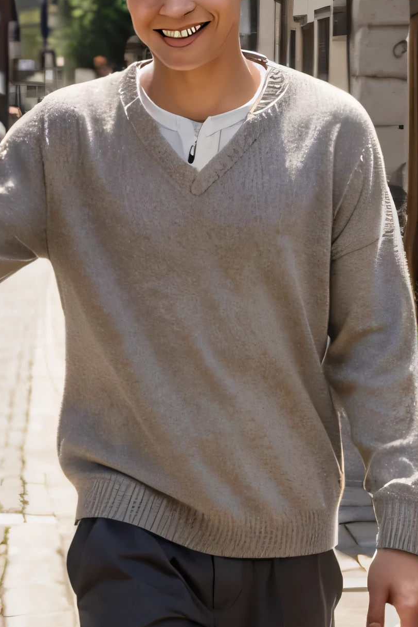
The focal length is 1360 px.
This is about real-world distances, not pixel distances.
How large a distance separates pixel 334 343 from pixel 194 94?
1.66 ft

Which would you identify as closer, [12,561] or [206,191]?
[206,191]

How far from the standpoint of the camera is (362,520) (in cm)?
630

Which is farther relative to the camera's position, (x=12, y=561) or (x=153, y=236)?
(x=12, y=561)

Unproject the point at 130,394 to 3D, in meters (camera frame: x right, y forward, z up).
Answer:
(-0.13, 2.28, -0.14)

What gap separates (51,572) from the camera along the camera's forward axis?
5.79m

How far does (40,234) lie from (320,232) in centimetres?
49

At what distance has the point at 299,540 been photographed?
2.33 m

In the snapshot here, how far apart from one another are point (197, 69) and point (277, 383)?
57 centimetres

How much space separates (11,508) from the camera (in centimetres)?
710

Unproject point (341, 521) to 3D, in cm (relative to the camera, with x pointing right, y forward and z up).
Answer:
(60, 623, -94)

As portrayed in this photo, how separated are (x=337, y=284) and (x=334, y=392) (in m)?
0.22

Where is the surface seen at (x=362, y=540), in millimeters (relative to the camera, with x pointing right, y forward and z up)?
(667, 6011, -990)

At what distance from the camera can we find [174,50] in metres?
2.34

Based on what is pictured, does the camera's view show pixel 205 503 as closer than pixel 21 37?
Yes

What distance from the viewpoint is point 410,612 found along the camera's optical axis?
231cm

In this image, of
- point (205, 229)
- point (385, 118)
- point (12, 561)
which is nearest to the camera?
point (205, 229)

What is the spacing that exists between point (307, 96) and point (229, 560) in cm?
81

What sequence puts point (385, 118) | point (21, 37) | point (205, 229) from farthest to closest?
point (21, 37) → point (385, 118) → point (205, 229)

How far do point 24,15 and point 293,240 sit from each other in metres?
54.2

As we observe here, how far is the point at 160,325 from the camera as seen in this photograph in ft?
7.41

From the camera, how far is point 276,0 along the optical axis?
13.2 meters

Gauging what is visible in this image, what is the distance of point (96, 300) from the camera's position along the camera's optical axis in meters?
2.31
